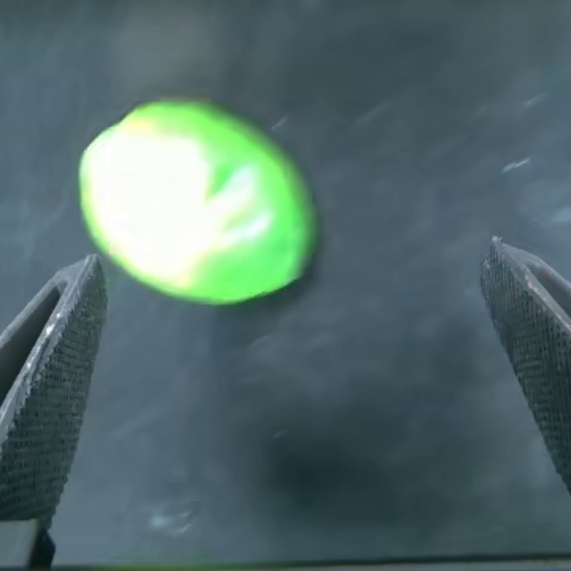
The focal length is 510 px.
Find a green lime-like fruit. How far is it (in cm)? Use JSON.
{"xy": [195, 205], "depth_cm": 16.0}
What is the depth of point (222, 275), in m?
0.172
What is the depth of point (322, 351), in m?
0.234
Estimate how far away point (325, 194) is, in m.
0.221
